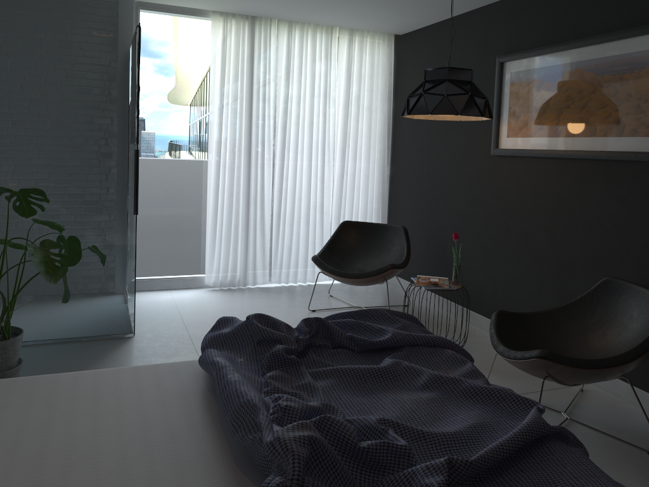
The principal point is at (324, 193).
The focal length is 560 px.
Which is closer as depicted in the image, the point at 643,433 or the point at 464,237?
the point at 643,433

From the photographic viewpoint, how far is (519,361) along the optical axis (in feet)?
8.61

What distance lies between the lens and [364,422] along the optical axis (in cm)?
163

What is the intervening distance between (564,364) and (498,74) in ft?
7.54

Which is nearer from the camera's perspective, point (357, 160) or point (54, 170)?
point (54, 170)

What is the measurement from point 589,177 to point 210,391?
2.55 m

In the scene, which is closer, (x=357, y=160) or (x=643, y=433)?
(x=643, y=433)

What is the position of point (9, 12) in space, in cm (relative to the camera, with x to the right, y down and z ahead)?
(-191, -109, 338)

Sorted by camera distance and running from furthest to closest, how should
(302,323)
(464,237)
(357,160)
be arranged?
(357,160)
(464,237)
(302,323)

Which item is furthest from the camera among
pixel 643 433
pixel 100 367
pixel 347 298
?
pixel 347 298

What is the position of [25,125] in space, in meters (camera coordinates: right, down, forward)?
(-1.85, -0.42, 3.47)

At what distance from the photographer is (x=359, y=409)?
1.77 m

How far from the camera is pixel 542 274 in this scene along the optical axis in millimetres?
3723

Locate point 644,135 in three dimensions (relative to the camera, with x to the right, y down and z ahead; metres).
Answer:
(1.73, -0.31, 3.02)

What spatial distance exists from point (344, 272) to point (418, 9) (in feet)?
7.20

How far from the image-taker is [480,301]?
4.33 m

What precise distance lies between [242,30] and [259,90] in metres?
0.56

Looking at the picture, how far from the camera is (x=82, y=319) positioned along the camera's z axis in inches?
145

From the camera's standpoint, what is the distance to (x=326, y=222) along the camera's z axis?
217 inches

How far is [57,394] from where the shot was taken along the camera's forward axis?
1.95 meters

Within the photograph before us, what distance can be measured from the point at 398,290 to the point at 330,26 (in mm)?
2611

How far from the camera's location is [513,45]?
4.01 m

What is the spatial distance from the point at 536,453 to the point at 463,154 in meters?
3.24
